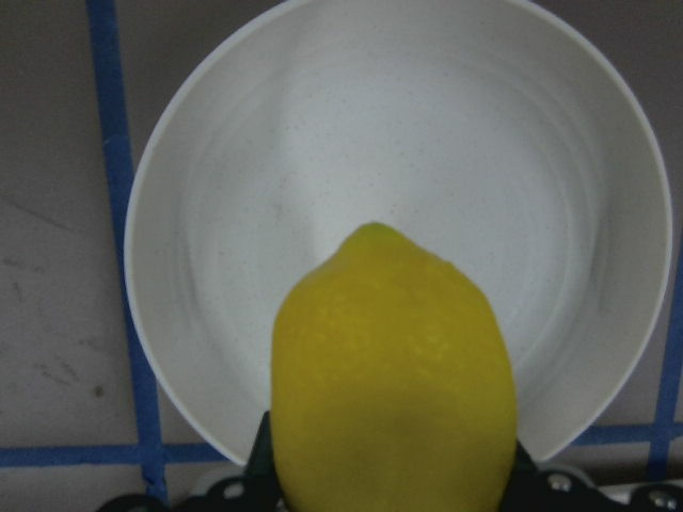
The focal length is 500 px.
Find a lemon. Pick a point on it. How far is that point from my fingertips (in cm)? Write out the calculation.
Where the fingertips would meet: pixel (380, 434), depth ~ 16.0 cm
Lemon: pixel (395, 411), depth ~ 11.1 cm
Forward = object depth - fingertip depth = 11.1 - 16.0 = -4.9 cm
Right of the fingertips ~ 0.0 cm
Down from the fingertips ~ -2.3 cm
Total distance = sqrt(forward**2 + right**2 + down**2) = sqrt((-4.9)**2 + 0.0**2 + (-2.3)**2) = 5.4 cm
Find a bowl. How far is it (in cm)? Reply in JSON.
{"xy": [467, 125], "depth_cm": 19.0}
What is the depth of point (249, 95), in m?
0.174
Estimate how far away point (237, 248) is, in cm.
19.4
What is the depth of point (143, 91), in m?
0.183
